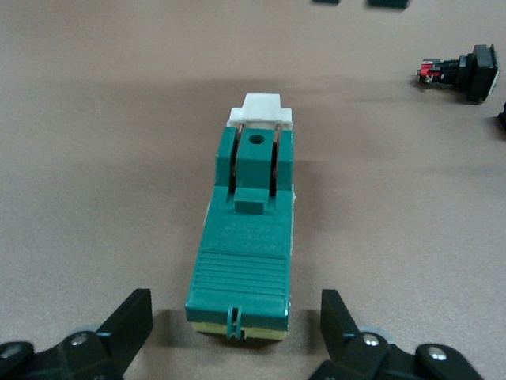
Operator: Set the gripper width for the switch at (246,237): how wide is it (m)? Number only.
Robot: 0.04
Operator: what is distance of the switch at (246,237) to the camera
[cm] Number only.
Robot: 15
